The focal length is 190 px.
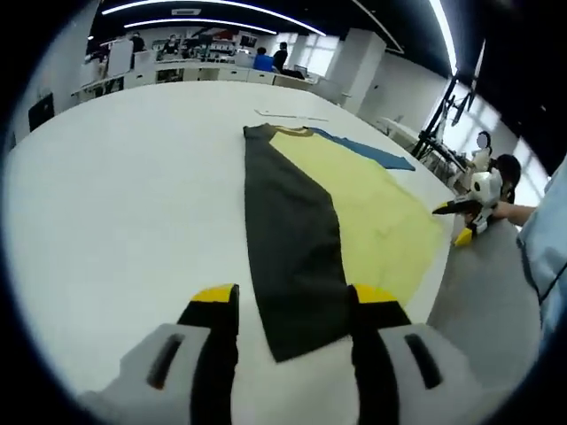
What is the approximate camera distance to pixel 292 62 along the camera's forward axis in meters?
4.699

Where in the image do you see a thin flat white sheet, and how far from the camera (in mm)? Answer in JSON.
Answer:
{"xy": [292, 116], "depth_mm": 540}

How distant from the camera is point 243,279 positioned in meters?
0.160

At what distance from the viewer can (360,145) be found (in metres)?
0.530

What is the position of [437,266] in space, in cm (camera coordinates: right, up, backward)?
(26.6, -10.6, -25.2)

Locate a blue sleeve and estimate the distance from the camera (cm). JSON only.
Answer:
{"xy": [376, 153], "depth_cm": 53.0}

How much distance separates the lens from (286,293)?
15.9cm

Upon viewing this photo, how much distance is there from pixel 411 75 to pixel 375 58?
1073 millimetres

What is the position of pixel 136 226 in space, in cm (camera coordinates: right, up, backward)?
(-17.2, -1.9, -15.4)

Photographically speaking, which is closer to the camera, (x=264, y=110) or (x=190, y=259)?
(x=190, y=259)

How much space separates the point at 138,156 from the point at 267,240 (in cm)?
27.2

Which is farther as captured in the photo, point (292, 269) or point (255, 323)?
point (292, 269)

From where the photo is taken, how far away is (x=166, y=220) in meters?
0.175

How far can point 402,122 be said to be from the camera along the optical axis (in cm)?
372.4

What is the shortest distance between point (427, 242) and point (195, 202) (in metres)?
0.398

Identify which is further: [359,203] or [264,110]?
[264,110]

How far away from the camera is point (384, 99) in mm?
3828

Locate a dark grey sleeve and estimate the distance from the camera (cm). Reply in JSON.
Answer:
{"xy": [288, 230], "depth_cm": 20.8}

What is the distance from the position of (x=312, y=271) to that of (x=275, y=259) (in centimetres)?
3.9

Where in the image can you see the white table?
(124, 204)

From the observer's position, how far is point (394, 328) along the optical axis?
61mm
